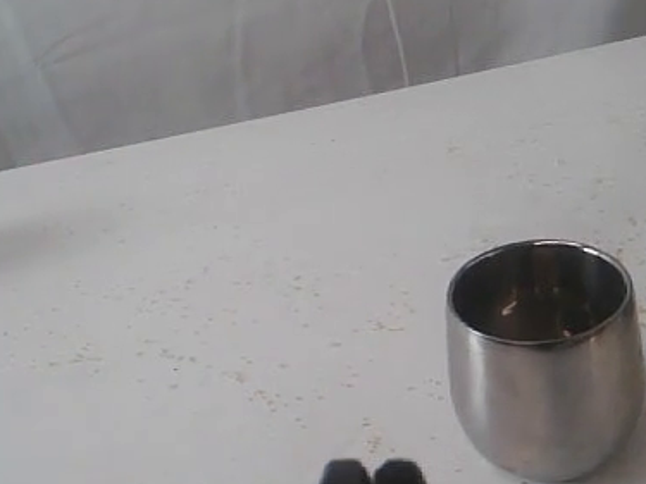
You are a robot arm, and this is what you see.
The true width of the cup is 0.069 m.
